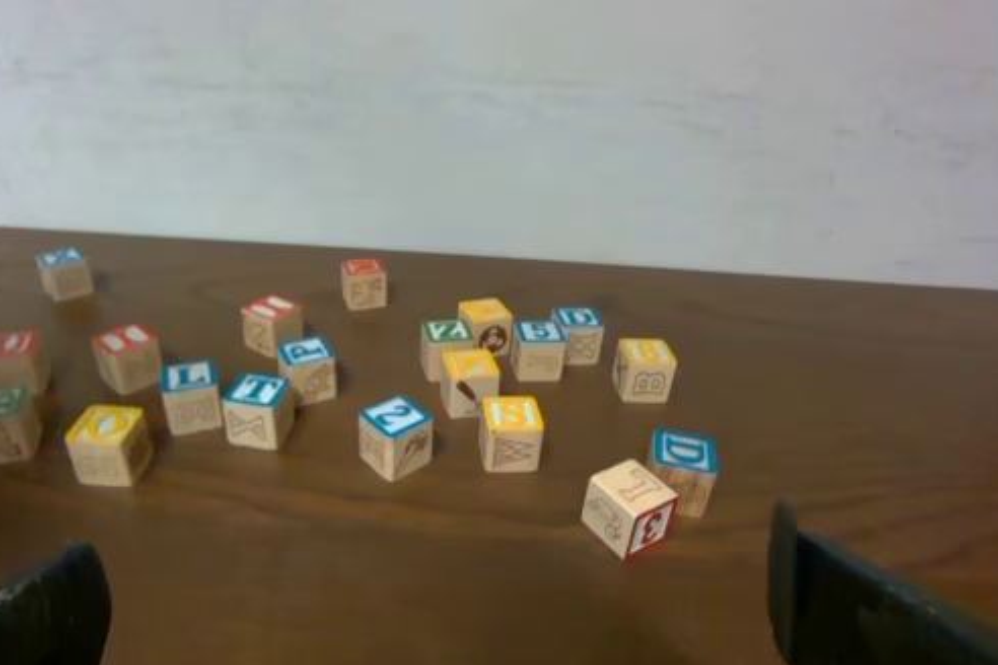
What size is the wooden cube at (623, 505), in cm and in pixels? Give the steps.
Real span: about 4.6 cm
Endpoints: (591, 479), (664, 537)
Span in pixels = sqrt((664 - 591)^2 + (537 - 479)^2) = 93 px
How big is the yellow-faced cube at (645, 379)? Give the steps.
Real span: about 4.0 cm
Endpoints: (645, 339), (645, 402)
Span in pixels = 402 - 339 = 63 px
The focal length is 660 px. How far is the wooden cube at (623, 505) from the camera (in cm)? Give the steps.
Distance = focal length * real span / span in pixels = 660 * 4.6 / 93 = 32.6 cm
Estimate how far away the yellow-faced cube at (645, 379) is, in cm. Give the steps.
Distance = focal length * real span / span in pixels = 660 * 4.0 / 63 = 41.9 cm
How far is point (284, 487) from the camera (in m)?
0.35
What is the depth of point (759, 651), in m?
0.27
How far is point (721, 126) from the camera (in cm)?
54.3
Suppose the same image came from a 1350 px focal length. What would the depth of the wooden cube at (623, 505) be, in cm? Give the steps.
Distance = focal length * real span / span in pixels = 1350 * 4.6 / 93 = 66.8 cm
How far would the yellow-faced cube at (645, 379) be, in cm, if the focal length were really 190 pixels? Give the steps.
Distance = focal length * real span / span in pixels = 190 * 4.0 / 63 = 12.1 cm
